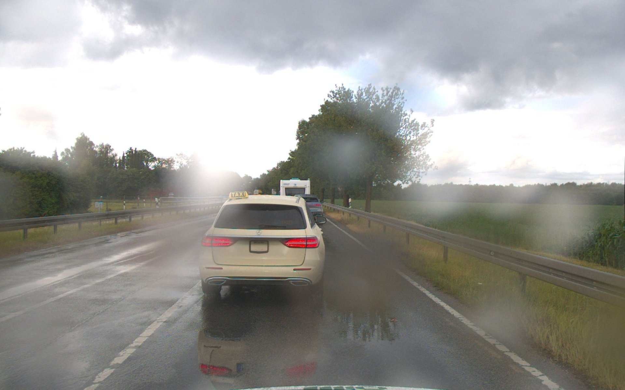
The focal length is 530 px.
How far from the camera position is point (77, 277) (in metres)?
21.8

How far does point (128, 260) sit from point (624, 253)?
18.2 meters

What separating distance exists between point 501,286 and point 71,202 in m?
43.1

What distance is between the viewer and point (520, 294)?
7.47 m

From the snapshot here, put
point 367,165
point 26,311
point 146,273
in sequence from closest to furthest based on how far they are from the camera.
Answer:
point 26,311 → point 146,273 → point 367,165

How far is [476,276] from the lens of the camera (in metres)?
9.30

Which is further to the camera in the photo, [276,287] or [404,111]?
[404,111]

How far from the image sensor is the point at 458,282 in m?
8.48

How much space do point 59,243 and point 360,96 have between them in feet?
106

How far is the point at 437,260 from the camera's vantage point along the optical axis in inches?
462

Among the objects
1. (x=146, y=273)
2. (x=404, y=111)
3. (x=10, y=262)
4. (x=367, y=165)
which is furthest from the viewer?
(x=404, y=111)

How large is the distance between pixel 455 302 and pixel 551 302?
1368mm

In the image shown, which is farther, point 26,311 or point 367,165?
point 367,165

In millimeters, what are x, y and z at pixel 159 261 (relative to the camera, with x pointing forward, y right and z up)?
(11927, -3598, -1499)

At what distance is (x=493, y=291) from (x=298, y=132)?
6024cm

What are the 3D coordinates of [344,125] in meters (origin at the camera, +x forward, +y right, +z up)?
(40.98, 2.09, 4.94)

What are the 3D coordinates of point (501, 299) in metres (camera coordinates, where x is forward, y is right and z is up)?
(7.30, 2.55, -1.42)

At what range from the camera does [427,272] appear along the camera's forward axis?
32.9ft

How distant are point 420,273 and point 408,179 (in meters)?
31.6

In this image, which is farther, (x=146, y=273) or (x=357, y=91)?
(x=357, y=91)

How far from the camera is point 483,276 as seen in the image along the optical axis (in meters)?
9.31

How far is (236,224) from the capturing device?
708cm

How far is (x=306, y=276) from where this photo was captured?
6.96m
